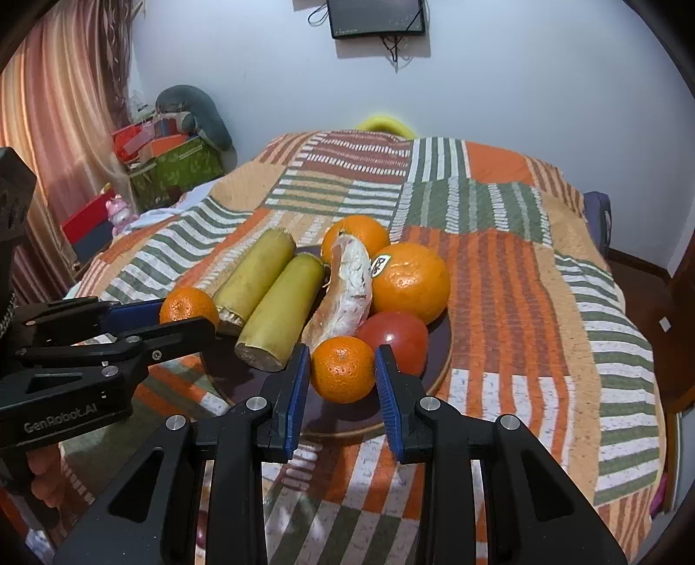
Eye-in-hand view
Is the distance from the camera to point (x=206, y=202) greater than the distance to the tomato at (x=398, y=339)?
yes
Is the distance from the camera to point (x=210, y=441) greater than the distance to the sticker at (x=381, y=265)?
no
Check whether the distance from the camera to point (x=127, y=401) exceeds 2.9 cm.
yes
